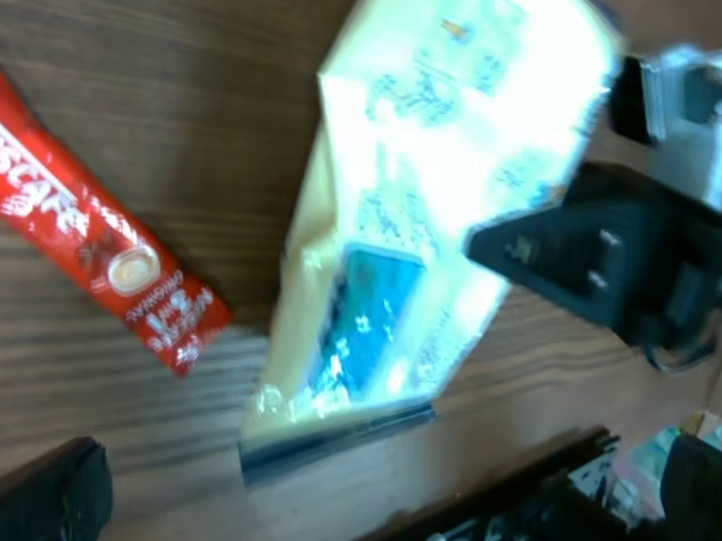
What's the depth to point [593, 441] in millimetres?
567
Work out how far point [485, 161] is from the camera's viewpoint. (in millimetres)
214
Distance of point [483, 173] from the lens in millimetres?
217
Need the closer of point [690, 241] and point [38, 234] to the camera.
point [38, 234]
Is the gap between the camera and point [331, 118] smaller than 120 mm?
no
